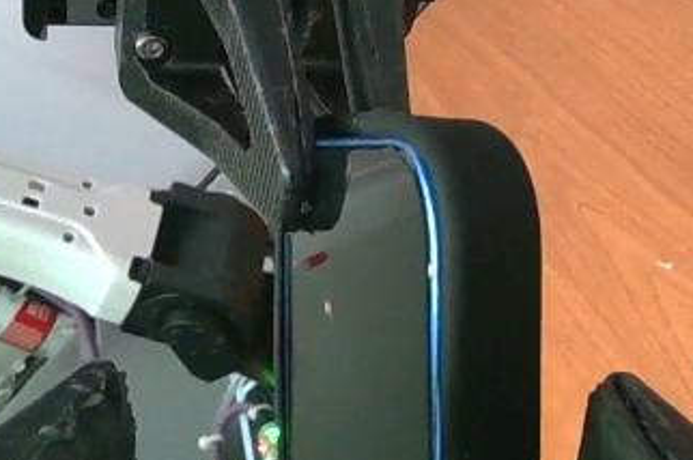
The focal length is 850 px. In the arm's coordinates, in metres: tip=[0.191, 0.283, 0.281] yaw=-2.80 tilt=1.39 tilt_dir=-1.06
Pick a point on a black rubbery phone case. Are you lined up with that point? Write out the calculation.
Black rubbery phone case: at (491, 243)
Where the gripper would land if it went straight down: below the picture
Gap right in the picture ≈ 0.022 m
Gap up in the picture ≈ 0.008 m
Picture right, in the arm's axes = (cos(yaw), sin(yaw)) = (cos(-2.80), sin(-2.80)) = (-0.942, -0.335)
Picture up, in the arm's axes = (-sin(yaw), cos(yaw)) = (0.335, -0.942)
Move = gap right × picture right + gap up × picture up = 0.022 × (-0.942, -0.335) + 0.008 × (0.335, -0.942) = (-0.018, -0.015) m
Target = tip + move = (0.191, 0.283) + (-0.018, -0.015) = (0.173, 0.268) m
Distance to move = √((-0.018)² + (-0.015)²) = 0.023 m
Lined up (within 0.02 m)? 0.023 ≥ 0.02, so no
